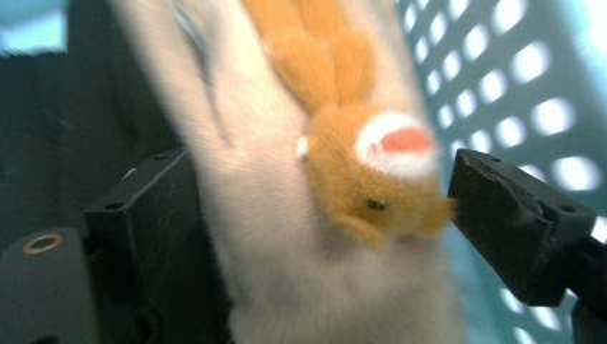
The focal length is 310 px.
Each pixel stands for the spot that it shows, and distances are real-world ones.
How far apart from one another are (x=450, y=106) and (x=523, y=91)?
0.035 m

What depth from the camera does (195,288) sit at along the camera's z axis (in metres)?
0.098

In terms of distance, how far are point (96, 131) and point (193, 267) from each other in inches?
2.44

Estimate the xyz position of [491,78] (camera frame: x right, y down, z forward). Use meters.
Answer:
(0.058, -0.029, 0.095)

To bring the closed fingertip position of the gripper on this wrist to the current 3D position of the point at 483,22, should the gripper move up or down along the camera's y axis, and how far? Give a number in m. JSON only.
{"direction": "up", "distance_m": 0.051}

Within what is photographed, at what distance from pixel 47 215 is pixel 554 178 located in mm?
157

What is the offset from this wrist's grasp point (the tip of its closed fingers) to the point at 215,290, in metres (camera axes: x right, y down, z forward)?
(-0.040, 0.034, -0.007)

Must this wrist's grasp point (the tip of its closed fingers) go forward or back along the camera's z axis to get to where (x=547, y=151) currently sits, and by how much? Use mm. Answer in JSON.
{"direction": "back", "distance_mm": 30}

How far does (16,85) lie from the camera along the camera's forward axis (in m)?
0.113

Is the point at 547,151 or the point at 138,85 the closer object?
the point at 547,151

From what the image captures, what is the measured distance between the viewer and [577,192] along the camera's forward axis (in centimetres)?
7.7

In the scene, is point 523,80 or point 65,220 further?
point 65,220

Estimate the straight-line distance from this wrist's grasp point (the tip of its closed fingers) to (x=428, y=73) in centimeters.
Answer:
6.1

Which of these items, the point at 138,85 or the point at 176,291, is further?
the point at 138,85

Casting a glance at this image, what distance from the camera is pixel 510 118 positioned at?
3.60 inches

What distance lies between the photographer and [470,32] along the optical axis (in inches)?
3.84

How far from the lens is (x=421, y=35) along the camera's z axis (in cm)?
12.0

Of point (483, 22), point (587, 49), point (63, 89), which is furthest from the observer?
point (63, 89)

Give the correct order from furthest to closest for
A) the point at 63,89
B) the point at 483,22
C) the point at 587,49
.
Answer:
the point at 63,89 > the point at 483,22 > the point at 587,49

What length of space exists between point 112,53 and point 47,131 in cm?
3.7

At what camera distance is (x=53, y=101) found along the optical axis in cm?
11.2

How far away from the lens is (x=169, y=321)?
0.097 meters

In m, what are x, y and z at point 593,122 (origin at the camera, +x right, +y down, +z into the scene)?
(0.066, -0.011, 0.069)

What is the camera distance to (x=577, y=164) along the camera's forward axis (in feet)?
0.247

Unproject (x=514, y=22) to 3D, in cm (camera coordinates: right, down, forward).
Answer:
(5.6, -3.9, 8.1)

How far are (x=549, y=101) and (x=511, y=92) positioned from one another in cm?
1.2
